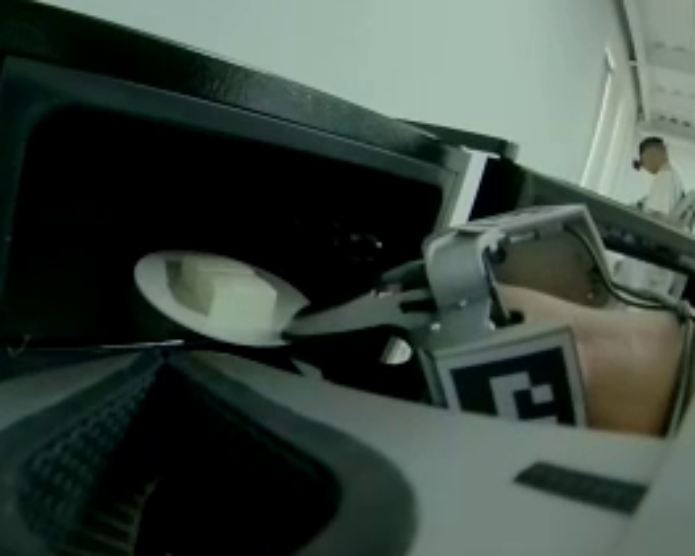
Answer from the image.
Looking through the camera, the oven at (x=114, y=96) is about 112 mm away.
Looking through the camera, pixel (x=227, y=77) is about 144 mm away.
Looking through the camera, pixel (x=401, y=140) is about 265 mm away.
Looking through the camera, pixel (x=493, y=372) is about 182 mm away.
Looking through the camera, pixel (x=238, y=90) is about 151 mm away.
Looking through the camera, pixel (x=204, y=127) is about 148 mm away.
